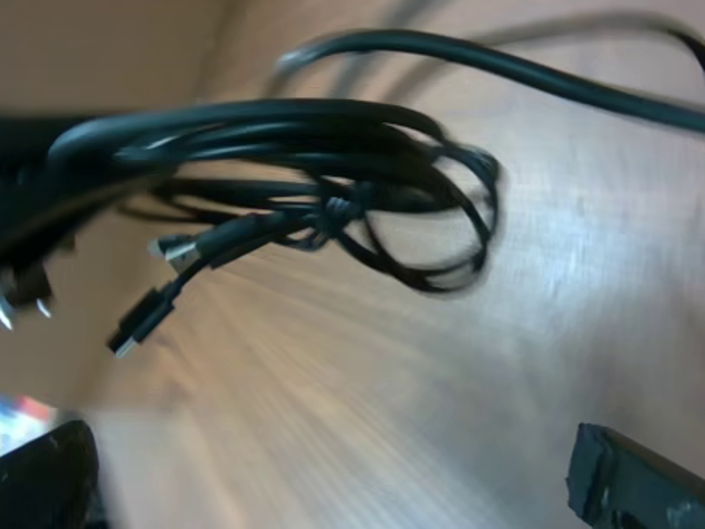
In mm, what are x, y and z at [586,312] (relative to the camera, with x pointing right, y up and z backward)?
(94, -19, -205)

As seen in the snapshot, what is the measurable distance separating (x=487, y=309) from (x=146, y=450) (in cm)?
45.3

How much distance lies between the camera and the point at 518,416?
0.215 m

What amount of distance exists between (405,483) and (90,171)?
0.679ft

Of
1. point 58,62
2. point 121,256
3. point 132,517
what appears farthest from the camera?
point 121,256

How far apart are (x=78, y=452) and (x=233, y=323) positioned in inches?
14.65

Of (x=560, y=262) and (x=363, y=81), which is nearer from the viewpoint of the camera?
(x=560, y=262)

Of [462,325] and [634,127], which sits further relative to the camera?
[462,325]

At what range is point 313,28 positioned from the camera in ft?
1.598

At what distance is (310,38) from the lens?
0.488 meters

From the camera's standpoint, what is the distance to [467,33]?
0.309m

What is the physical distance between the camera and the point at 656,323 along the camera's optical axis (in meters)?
0.183

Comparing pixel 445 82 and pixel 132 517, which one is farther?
pixel 132 517

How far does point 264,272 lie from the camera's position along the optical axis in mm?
433

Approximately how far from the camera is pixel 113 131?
0.123 metres

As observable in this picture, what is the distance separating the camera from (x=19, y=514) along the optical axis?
71 mm

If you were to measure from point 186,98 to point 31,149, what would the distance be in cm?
70.0

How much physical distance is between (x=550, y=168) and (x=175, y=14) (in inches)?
26.82

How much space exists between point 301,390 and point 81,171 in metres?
0.248

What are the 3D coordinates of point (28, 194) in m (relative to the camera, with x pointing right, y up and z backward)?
(-0.077, 0.017, -0.117)

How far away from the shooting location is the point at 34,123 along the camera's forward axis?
0.119 metres

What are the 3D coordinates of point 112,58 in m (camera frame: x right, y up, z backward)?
(-0.338, 0.290, -0.694)

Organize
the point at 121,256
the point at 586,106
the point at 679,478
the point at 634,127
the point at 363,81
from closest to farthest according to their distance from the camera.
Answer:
the point at 679,478, the point at 634,127, the point at 586,106, the point at 363,81, the point at 121,256
